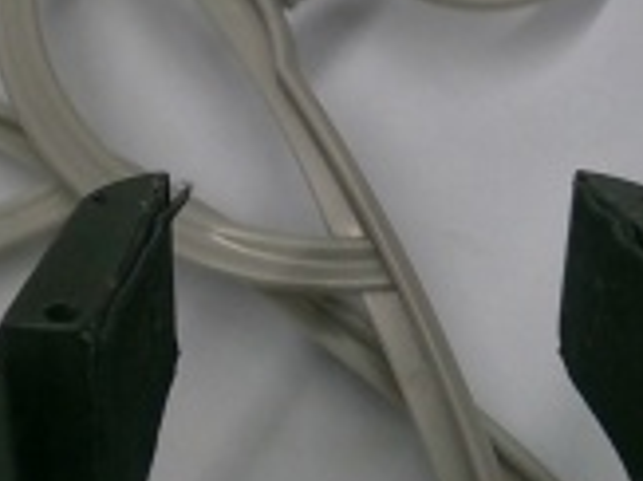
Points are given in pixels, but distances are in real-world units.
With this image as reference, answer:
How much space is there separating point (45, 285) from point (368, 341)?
83 mm

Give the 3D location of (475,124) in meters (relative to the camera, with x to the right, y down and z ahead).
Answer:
(0.031, -0.024, 0.176)

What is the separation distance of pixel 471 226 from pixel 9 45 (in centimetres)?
9.6

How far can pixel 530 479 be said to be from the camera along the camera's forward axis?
142 millimetres

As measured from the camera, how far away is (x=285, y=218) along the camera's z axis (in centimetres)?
16.9

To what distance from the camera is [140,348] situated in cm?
8.3

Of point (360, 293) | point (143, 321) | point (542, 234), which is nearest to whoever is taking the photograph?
point (143, 321)

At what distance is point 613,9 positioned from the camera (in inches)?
7.25

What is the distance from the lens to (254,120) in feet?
0.578

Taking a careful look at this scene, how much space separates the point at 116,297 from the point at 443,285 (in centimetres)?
9.8

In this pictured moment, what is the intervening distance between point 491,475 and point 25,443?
0.084m

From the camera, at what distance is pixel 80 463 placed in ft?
0.239

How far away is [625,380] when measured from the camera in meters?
0.090

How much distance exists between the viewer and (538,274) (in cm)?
16.6

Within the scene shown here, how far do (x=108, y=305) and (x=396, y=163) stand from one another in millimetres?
106

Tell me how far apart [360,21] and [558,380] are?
3.30 inches

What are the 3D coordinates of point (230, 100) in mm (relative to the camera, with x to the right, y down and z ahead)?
(-19, -29, 177)

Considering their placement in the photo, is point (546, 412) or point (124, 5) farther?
point (124, 5)

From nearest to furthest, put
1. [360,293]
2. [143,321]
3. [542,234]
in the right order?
[143,321] → [360,293] → [542,234]

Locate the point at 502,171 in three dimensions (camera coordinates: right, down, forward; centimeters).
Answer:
(3.6, -1.4, 17.3)

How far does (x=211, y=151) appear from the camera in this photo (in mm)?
174
